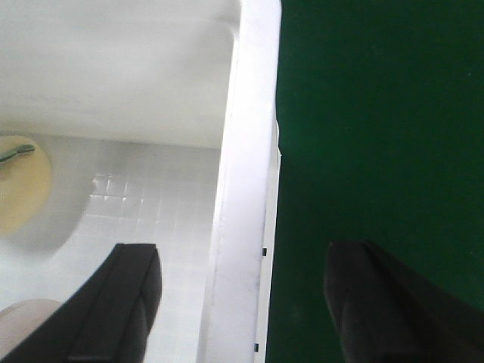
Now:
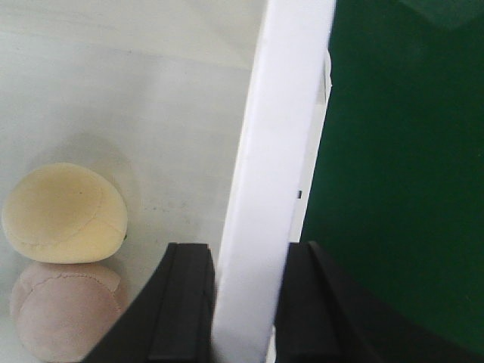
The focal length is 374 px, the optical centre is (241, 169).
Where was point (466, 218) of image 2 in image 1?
[464, 164]
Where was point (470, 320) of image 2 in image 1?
[474, 281]
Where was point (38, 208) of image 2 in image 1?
out of view
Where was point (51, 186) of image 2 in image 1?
out of view
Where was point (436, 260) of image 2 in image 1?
[432, 223]
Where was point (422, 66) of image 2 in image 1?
out of view
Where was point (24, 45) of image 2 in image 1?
out of view
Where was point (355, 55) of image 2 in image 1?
out of view
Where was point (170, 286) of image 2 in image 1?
on the gripper
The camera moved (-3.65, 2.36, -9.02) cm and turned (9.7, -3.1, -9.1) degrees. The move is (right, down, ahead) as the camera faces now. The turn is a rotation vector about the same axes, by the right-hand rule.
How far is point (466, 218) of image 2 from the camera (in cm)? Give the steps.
Same point in image 1: (464, 164)
Lens distortion: small
Without the rotation = (464, 164) rotated by (-9.7, 3.1, 9.1) degrees = (490, 268)
Disparity in y = 268 - 218 = 50 px
Pixels from centre = 268 - 169 = 99 px
Depth = (focal length * move down - pixels from centre * move ahead) / disparity = (374 * 2.36 - 99 * (-9.02)) / 50 = (882.64 - (-892.98)) / 50 = 1775.62 / 50 = 35.5 cm
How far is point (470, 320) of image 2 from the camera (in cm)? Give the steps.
Same point in image 1: (474, 281)
Lens distortion: small
Without the rotation = (474, 281) rotated by (-9.7, 3.1, 9.1) degrees = (495, 403)
Disparity in y = 403 - 320 = 83 px
Pixels from centre = 403 - 169 = 234 px
Depth = (focal length * move down - pixels from centre * move ahead) / disparity = (374 * 2.36 - 234 * (-9.02)) / 83 = (882.64 - (-2110.68)) / 83 = 2993.32 / 83 = 36.1 cm
